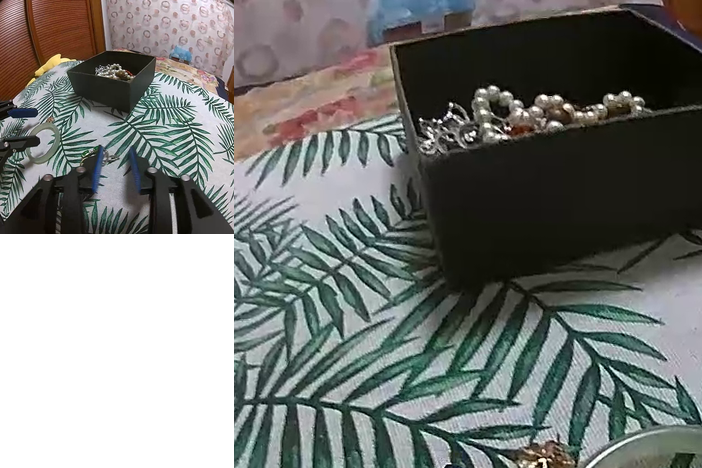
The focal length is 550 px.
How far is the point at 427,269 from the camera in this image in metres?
0.214

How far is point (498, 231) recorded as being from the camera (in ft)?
0.611

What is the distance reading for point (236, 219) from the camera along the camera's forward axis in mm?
273

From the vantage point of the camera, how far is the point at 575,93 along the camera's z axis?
0.287 meters

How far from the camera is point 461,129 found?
25.2cm

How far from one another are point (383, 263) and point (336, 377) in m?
0.056

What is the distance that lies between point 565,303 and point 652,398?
0.048 m

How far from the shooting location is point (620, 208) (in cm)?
19.2

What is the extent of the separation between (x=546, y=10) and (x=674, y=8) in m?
0.531

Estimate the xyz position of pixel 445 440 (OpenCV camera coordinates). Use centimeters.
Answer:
(-0.8, 5.9, 15.3)

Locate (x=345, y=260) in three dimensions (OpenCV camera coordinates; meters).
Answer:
(-0.051, 0.009, 0.228)

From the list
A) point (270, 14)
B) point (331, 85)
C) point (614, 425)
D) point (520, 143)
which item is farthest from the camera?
point (270, 14)

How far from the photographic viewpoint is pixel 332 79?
1.273 metres

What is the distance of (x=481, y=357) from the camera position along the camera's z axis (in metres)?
0.175

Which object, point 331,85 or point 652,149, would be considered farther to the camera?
point 331,85

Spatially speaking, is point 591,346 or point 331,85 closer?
point 591,346

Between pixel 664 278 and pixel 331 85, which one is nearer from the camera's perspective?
pixel 664 278

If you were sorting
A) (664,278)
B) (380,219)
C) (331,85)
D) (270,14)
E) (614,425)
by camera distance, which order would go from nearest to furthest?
(614,425), (664,278), (380,219), (331,85), (270,14)

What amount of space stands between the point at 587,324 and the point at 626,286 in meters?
0.023

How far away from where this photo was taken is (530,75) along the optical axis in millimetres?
281

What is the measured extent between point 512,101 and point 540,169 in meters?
0.103

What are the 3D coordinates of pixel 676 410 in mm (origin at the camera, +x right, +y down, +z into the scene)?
(60, 51, 146)

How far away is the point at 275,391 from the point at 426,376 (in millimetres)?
55
